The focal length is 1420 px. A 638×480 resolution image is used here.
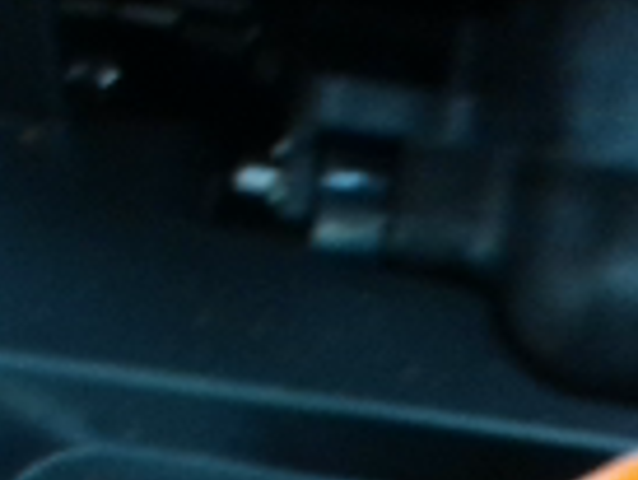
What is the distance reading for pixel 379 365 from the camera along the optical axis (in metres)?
0.09

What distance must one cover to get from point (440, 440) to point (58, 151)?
0.104ft

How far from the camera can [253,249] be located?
94mm

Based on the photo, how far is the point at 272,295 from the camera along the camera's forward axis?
92mm

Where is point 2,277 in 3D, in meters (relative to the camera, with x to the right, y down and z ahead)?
(-0.020, 0.002, 0.090)

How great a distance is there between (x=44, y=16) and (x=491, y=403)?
0.04 meters

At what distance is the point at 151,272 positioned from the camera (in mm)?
92

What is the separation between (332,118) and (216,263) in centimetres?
1.3

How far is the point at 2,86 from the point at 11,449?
0.02 metres

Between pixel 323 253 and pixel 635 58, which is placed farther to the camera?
pixel 323 253

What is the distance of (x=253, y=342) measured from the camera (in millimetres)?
90

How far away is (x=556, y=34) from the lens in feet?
0.22

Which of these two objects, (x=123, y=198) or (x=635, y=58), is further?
(x=123, y=198)

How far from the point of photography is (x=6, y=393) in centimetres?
8.9

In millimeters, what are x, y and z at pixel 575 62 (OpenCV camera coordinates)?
(12, -8, 66)

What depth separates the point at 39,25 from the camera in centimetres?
8.8

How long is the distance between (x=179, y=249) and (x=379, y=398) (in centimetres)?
1.6

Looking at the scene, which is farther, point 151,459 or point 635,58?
point 151,459

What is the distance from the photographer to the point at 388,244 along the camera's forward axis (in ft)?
0.31

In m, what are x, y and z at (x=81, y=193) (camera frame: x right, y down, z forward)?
(-0.016, -0.003, 0.094)

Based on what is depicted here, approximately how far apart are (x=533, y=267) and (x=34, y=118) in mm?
35
